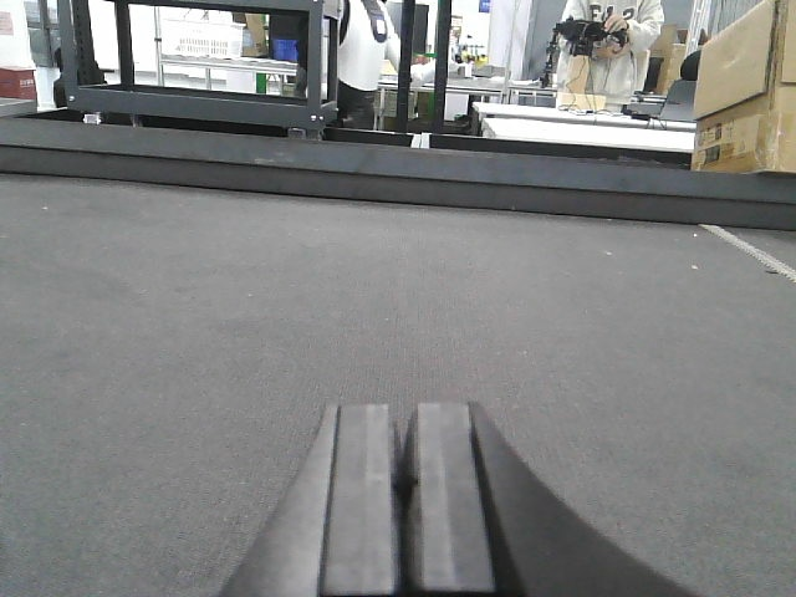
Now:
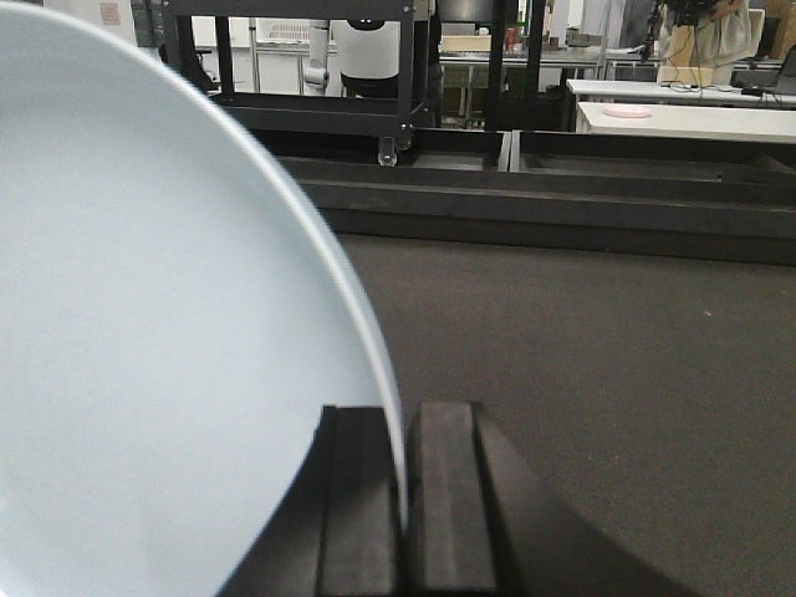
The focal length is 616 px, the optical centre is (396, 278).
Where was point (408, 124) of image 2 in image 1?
[318, 116]
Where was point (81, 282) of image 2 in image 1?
out of view
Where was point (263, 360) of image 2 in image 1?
out of view
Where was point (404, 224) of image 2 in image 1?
[312, 181]
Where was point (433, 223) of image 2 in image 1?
[342, 180]
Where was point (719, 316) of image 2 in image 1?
[619, 255]
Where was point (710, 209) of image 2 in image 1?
[608, 166]
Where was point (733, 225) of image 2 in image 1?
[629, 182]
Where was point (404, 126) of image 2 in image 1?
[314, 117]
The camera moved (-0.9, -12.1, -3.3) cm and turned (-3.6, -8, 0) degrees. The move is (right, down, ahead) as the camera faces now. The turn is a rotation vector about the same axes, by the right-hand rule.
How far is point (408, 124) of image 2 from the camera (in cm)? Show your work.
Match in image 1: (318, 116)
Lens distortion: small
With the camera's turn undone = (318, 116) rotated by (3.6, 8, 0) degrees = (404, 75)
Shift in y = 75 - 124 = -49 px
Pixels from centre = 75 - 278 = -203 px
Depth = (focal length * move down - pixels from centre * move ahead) / shift = (616 * (-12.1) - (-203) * (-3.3)) / (-49) = (-7453.6 - 669.9) / (-49) = -8123.5 / (-49) = 165.8 cm
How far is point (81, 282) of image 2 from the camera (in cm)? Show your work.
Match in image 1: out of view, so can't triangulate
Depth by eye: about 14.8 cm
